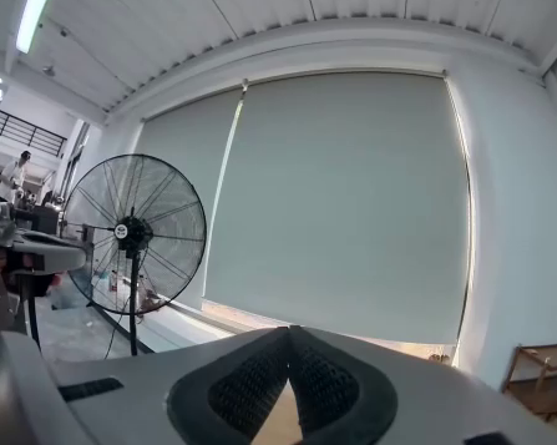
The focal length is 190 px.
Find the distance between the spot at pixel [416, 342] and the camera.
approximately 78.4 cm
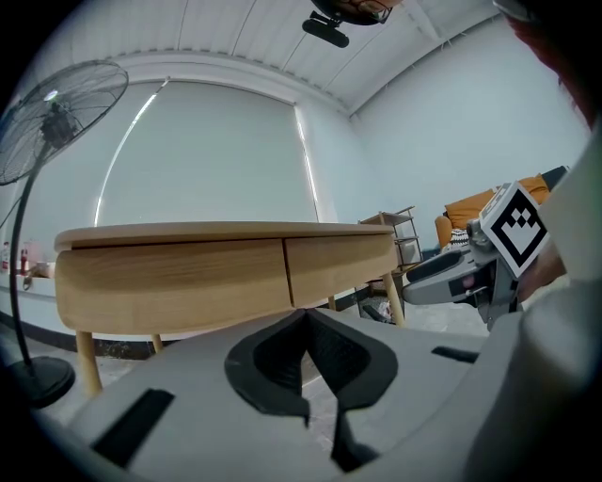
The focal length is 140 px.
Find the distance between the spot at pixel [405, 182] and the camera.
approximately 143.9 cm
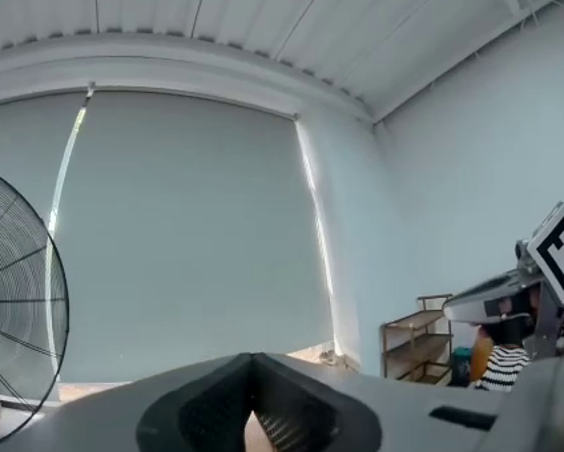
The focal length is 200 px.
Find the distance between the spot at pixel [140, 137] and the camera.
approximately 106.2 cm
